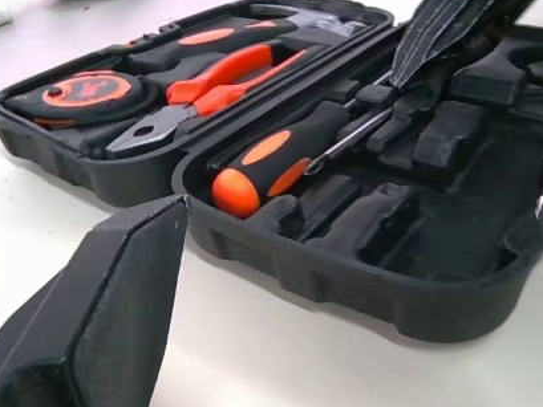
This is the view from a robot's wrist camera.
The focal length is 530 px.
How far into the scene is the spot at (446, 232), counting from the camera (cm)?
19.5 cm
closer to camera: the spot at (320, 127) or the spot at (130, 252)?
The spot at (130, 252)
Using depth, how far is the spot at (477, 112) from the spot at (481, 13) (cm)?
5.4 cm
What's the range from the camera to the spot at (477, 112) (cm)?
23.4 cm
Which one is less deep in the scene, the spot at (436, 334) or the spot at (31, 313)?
The spot at (31, 313)
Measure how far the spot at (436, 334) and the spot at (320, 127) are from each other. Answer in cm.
11.7 cm
